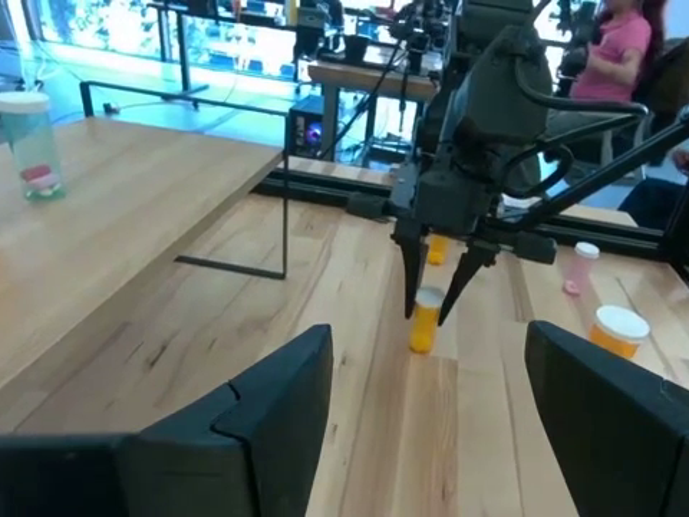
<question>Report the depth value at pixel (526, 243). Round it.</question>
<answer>The camera is 0.37 m from pixel (526, 243).</answer>
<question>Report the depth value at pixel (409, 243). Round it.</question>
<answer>The camera is 0.40 m from pixel (409, 243).</answer>
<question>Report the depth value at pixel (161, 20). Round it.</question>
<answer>The camera is 4.12 m from pixel (161, 20).</answer>
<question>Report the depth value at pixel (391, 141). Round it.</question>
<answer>The camera is 3.03 m from pixel (391, 141).</answer>
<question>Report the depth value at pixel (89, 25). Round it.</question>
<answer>The camera is 4.26 m from pixel (89, 25).</answer>
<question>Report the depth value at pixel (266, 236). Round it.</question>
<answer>The camera is 0.61 m from pixel (266, 236).</answer>
